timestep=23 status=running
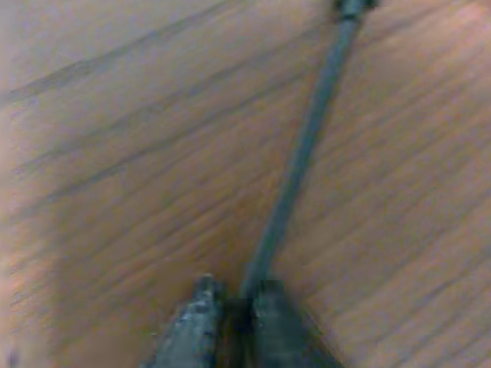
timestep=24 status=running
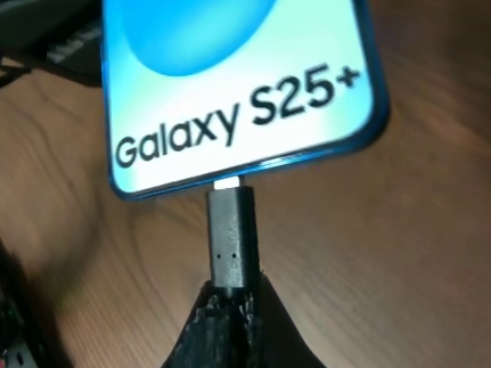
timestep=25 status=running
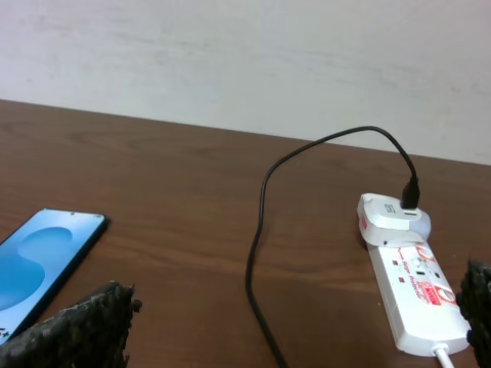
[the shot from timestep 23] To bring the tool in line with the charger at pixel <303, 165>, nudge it right.
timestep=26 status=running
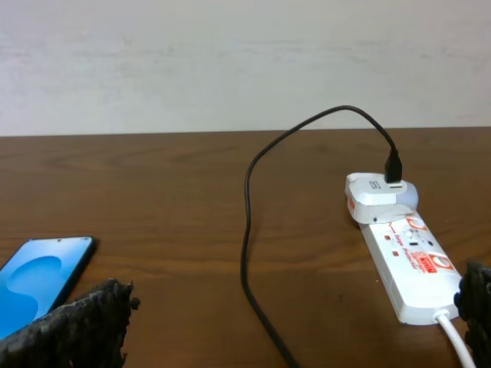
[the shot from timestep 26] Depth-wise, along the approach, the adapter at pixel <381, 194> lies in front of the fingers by 0.23 m.
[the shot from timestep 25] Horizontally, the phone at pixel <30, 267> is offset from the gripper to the left.
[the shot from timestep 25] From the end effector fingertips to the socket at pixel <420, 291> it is 0.25 m.
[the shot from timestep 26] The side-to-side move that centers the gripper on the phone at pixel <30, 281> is 0.23 m left.
